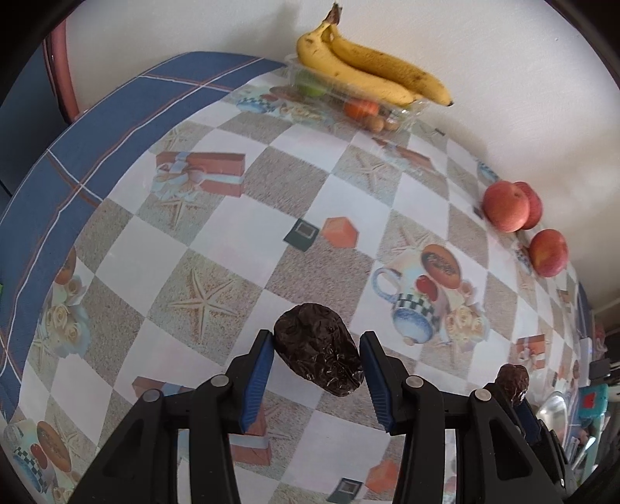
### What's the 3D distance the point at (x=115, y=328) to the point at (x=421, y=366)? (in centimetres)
23.0 centimeters

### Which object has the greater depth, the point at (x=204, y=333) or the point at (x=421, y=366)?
the point at (x=421, y=366)

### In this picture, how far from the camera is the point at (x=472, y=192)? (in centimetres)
27.0 centimeters

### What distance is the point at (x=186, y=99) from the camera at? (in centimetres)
21.6 centimeters

